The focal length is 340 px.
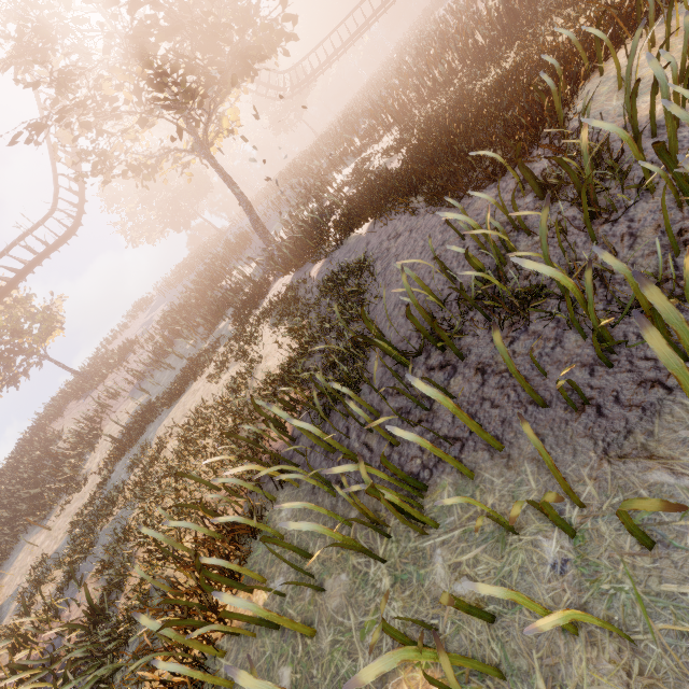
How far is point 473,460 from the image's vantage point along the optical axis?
3041 millimetres

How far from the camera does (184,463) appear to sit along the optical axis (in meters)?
8.69

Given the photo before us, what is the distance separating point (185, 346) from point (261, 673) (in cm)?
1819

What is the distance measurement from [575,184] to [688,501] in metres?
3.14

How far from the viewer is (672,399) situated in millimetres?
2250

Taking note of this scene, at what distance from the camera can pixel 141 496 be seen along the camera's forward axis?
9242 mm

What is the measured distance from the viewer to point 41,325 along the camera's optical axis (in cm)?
2609

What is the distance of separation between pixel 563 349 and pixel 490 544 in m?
1.76

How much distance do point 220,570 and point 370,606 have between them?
9.52 feet

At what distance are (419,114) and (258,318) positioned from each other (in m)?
11.6

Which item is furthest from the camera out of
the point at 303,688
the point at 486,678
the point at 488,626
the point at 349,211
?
the point at 349,211

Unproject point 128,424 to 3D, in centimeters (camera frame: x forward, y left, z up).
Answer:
(1706, 1069, -397)

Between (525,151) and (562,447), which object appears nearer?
(562,447)

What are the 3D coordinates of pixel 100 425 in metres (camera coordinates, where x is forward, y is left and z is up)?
(19.80, 14.01, -4.67)

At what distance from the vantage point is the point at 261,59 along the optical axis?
13422mm

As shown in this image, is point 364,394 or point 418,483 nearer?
point 418,483

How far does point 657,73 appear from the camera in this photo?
3.28m

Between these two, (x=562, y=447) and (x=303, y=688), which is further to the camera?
(x=303, y=688)

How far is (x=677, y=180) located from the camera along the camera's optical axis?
279 centimetres

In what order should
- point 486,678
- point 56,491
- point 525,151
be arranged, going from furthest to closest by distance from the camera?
1. point 56,491
2. point 525,151
3. point 486,678

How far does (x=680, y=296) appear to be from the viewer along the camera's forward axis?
248cm

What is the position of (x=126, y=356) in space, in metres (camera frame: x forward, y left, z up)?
(29.11, 18.42, -1.05)

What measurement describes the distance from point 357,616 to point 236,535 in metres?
2.35
